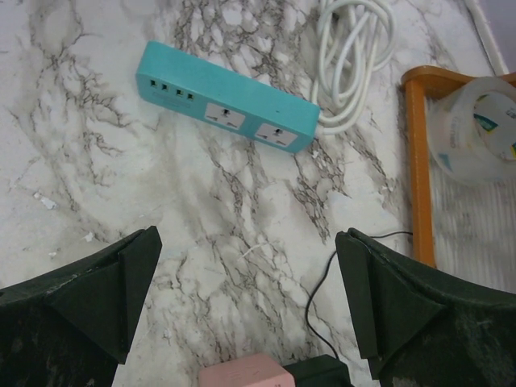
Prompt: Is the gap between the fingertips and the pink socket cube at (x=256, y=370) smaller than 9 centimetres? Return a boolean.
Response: false

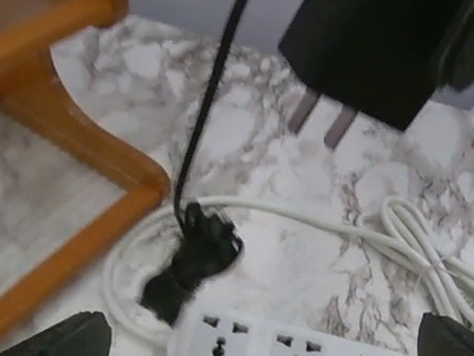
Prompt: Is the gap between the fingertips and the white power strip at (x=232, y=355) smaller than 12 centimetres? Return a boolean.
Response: false

